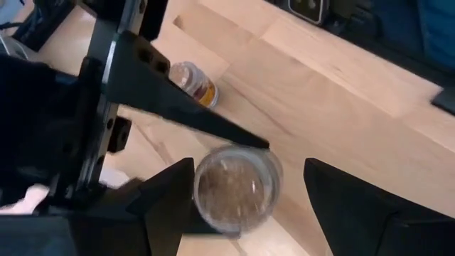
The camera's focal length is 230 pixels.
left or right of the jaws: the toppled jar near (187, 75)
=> Left
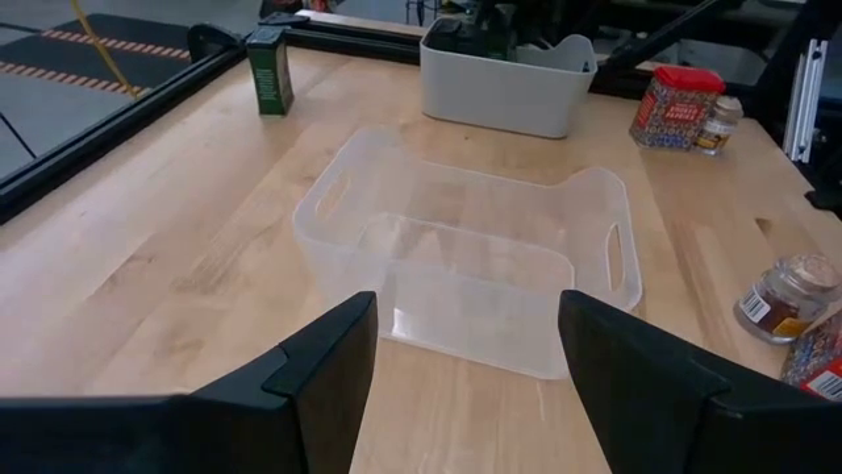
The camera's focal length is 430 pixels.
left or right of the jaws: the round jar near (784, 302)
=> Right
